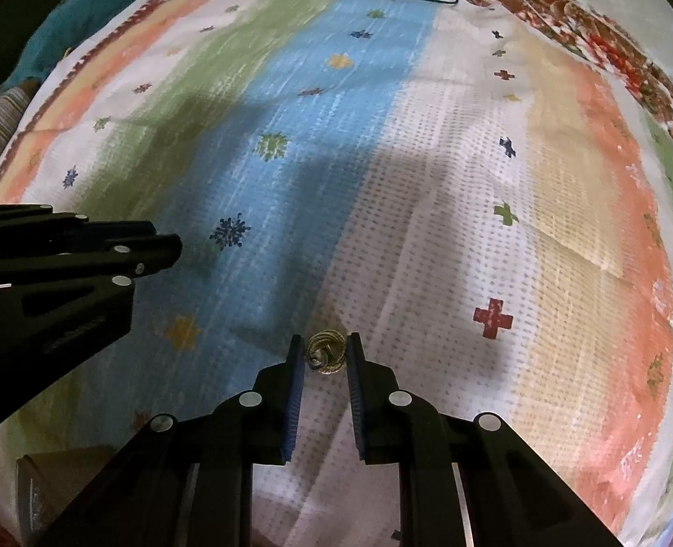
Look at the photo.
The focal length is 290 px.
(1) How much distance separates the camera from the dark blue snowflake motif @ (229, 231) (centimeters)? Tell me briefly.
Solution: The depth is 14.6 cm.
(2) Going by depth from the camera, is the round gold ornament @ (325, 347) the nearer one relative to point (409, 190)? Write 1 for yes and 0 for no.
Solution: 1
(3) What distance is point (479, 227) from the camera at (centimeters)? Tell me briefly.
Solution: Close to 14.0 cm.
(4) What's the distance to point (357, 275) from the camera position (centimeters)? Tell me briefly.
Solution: 13.6 cm.
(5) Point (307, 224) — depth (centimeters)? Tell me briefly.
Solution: Point (307, 224) sits about 14.5 cm away.
